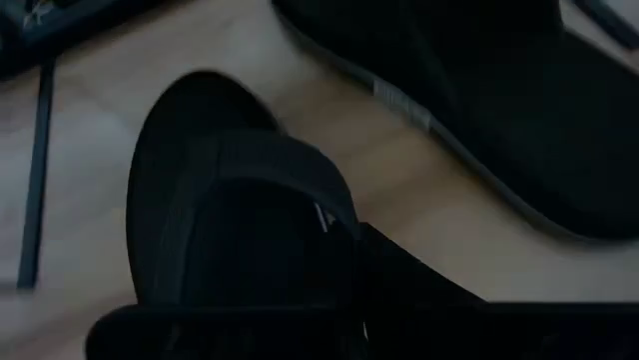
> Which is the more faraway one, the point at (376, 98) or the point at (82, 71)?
the point at (82, 71)
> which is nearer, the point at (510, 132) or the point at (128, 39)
the point at (510, 132)
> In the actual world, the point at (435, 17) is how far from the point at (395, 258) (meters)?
around 0.162 m
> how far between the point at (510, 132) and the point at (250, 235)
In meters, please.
around 0.133 m
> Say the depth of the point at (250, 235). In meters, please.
around 0.120 m
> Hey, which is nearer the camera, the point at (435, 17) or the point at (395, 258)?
the point at (395, 258)
